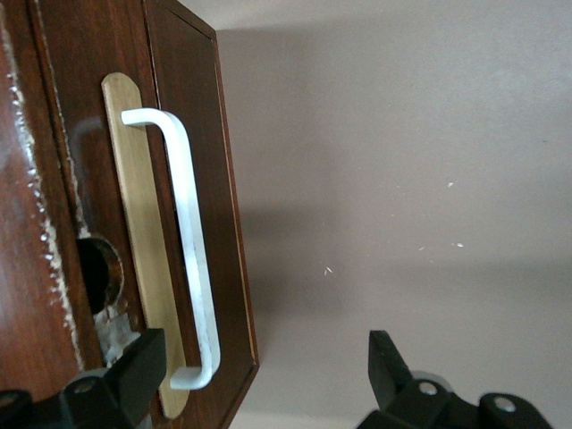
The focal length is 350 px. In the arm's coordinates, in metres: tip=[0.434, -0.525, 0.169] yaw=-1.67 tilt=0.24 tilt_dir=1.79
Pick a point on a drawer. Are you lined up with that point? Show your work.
Drawer: pixel (192, 223)
Where the gripper would land: (321, 251)
Offset right in the picture ≈ -0.050 m
Offset up in the picture ≈ 0.054 m
Picture right, in the arm's axes = (cos(yaw), sin(yaw)) = (cos(-1.67), sin(-1.67)) = (-0.099, -0.995)
Picture up, in the arm's axes = (-sin(yaw), cos(yaw)) = (0.995, -0.099)
Move = offset right * picture right + offset up * picture up = -0.050 * (-0.099, -0.995) + 0.054 * (0.995, -0.099) = (0.059, 0.044) m
New position = tip + move = (0.434, -0.525) + (0.059, 0.044) = (0.493, -0.481) m
Distance to move = sqrt(0.059^2 + 0.044^2) = 0.074 m
Lined up (within 0.02 m)? 0.074 >= 0.02, so no
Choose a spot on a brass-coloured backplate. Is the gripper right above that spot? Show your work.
Brass-coloured backplate: pixel (135, 232)
Where the gripper would land: (321, 251)
Offset right in the picture ≈ -0.079 m
Offset up in the picture ≈ 0.050 m
Picture right, in the arm's axes = (cos(yaw), sin(yaw)) = (cos(-1.67), sin(-1.67)) = (-0.099, -0.995)
Picture up, in the arm's axes = (-sin(yaw), cos(yaw)) = (0.995, -0.099)
Move = offset right * picture right + offset up * picture up = -0.079 * (-0.099, -0.995) + 0.050 * (0.995, -0.099) = (0.058, 0.074) m
New position = tip + move = (0.434, -0.525) + (0.058, 0.074) = (0.492, -0.451) m
Distance to move = sqrt(0.058^2 + 0.074^2) = 0.094 m
Lined up (within 0.02 m)? 0.094 >= 0.02, so no
